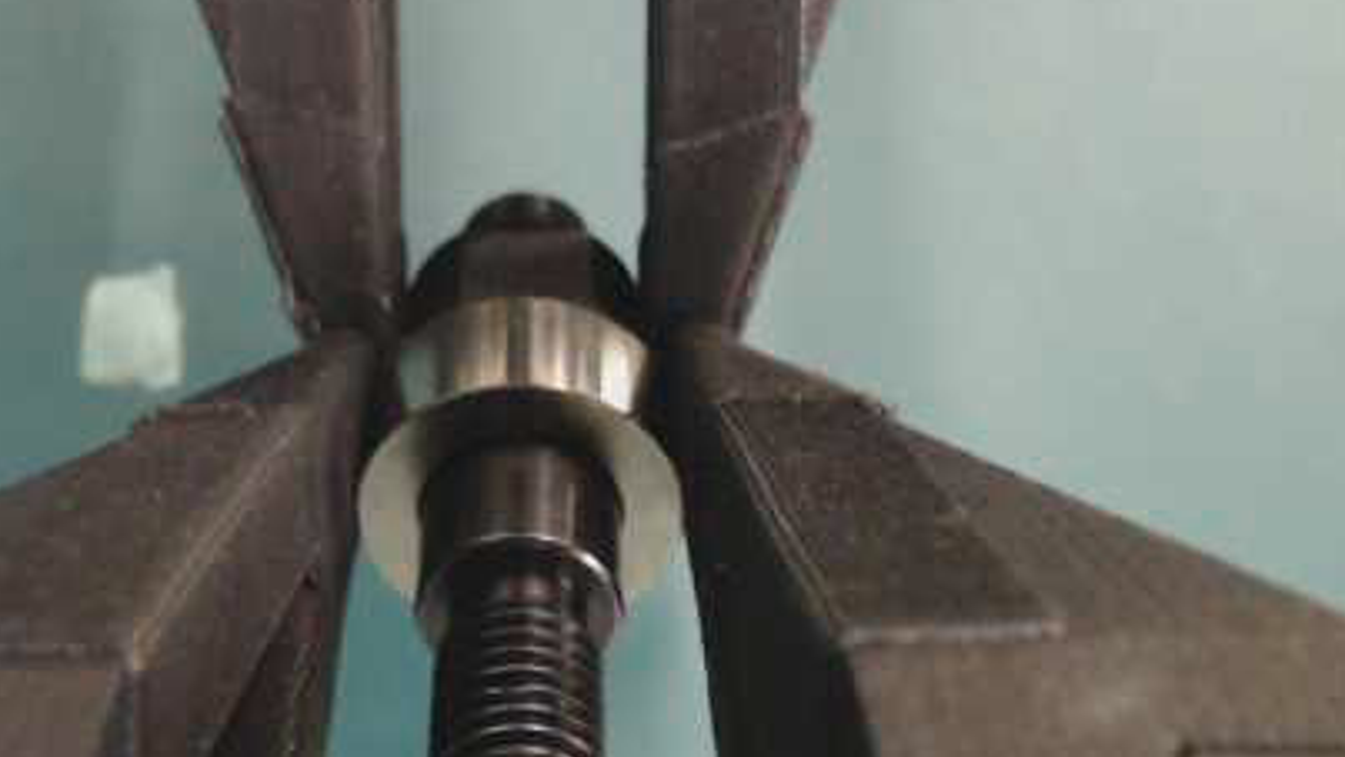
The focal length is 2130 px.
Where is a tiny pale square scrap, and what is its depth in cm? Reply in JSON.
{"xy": [131, 328], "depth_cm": 26.5}
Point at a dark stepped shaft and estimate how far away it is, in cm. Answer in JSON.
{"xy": [522, 668], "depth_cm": 14.7}
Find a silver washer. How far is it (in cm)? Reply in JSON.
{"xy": [395, 505], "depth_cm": 16.4}
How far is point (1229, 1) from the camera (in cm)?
32.6
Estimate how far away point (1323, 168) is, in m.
0.31
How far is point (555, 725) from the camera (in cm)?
14.2
